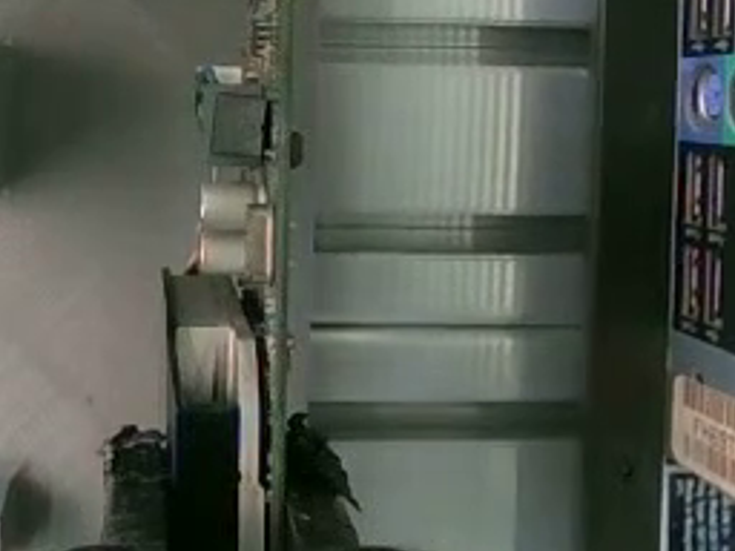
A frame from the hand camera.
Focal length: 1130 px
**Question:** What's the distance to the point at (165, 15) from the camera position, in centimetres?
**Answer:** 22.0 cm

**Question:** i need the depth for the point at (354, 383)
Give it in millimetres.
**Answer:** 244 mm

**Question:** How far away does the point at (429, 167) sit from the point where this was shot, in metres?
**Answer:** 0.241 m

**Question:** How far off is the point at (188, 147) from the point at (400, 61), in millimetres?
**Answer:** 48 mm

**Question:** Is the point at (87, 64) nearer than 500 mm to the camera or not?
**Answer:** yes

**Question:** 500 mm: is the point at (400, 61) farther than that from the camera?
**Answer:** no

